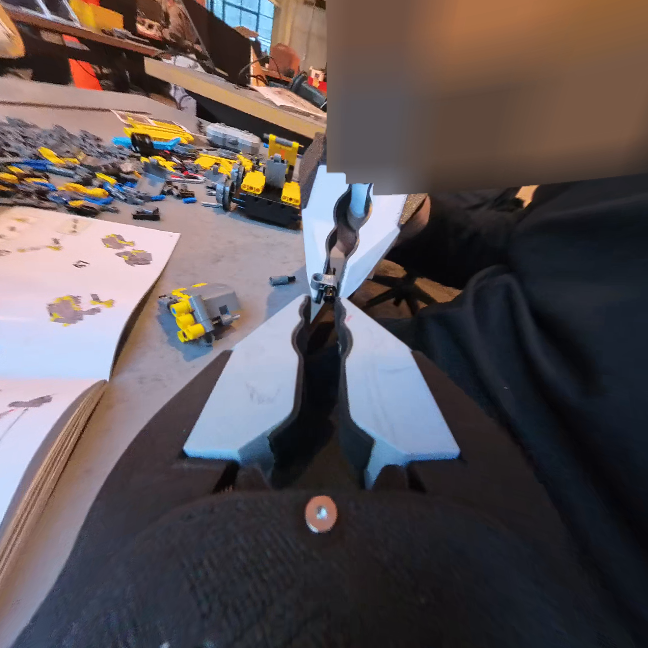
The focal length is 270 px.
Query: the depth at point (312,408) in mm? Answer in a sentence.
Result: Looking through the camera, point (312,408) is about 169 mm away.
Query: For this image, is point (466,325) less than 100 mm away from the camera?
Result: no
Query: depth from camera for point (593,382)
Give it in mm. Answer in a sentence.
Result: From where the picture was taken, point (593,382) is about 131 mm away.
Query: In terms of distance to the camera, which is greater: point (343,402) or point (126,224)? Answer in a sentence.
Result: Seen from the camera, of point (343,402) and point (126,224) the further one is point (126,224).
